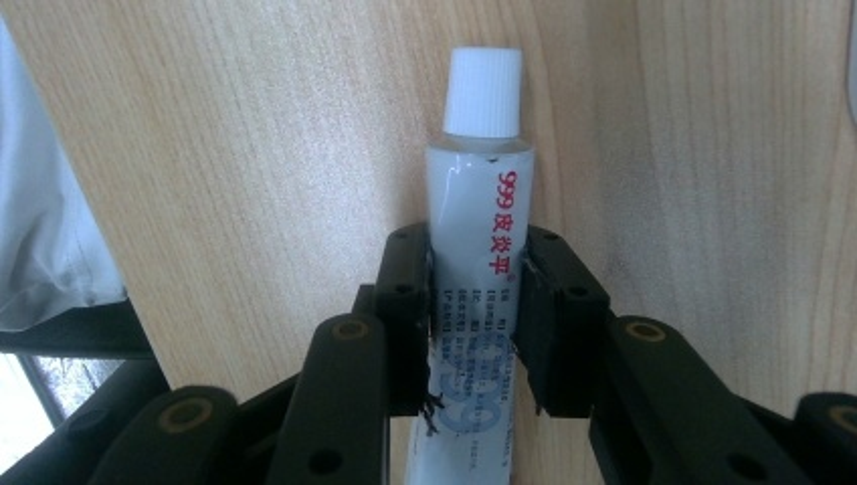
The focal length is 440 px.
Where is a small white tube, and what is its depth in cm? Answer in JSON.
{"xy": [480, 158], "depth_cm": 7.2}
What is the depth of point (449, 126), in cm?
7.7
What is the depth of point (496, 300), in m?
0.082
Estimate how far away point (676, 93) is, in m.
0.095
